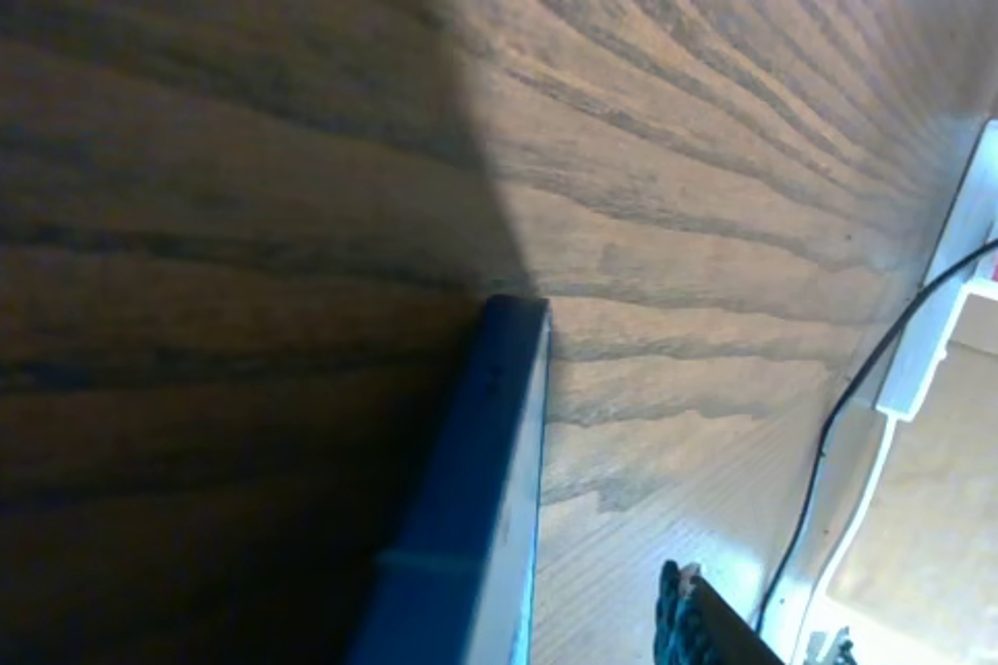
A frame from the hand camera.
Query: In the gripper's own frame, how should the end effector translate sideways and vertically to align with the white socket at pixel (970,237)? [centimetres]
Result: 26.4 to the right / 3.8 down
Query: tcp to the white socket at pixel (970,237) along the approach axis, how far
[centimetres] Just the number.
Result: 35.4
